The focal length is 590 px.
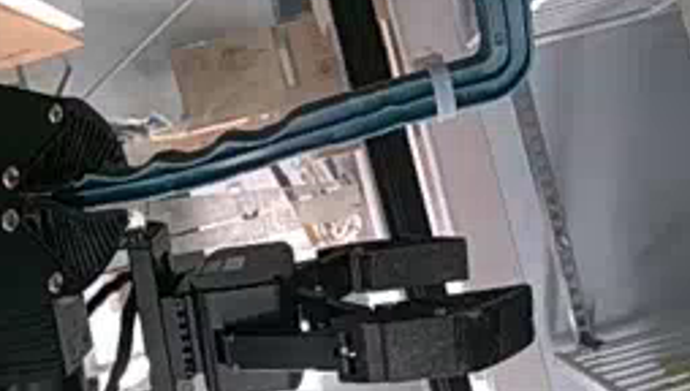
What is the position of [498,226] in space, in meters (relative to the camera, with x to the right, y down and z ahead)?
(0.138, 0.028, 0.542)

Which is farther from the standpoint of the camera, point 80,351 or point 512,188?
point 512,188

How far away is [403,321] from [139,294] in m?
0.13

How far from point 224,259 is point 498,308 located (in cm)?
14.1

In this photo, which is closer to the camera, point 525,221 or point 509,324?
point 509,324

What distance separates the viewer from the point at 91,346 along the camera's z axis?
0.31m

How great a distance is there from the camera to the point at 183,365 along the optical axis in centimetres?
27.7

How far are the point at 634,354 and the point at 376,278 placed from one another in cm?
29.0

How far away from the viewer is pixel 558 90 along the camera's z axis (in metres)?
0.55

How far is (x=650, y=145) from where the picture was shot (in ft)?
1.82

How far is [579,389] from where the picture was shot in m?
0.55

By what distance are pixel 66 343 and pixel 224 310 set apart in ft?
0.30

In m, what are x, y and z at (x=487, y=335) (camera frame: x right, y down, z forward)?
(0.056, 0.056, 0.238)

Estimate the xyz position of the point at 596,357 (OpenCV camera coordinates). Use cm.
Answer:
(21.6, 14.0, 51.8)

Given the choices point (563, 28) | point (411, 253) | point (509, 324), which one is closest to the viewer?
point (509, 324)

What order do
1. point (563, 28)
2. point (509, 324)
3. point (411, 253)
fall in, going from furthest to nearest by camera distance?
point (563, 28), point (411, 253), point (509, 324)

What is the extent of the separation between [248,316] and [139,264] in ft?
0.20

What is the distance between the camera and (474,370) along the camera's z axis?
0.23 metres

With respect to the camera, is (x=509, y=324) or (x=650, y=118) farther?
(x=650, y=118)

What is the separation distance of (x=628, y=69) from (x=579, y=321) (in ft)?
0.77

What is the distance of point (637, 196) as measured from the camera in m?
0.55

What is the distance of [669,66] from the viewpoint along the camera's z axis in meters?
0.56

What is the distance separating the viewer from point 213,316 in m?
0.26
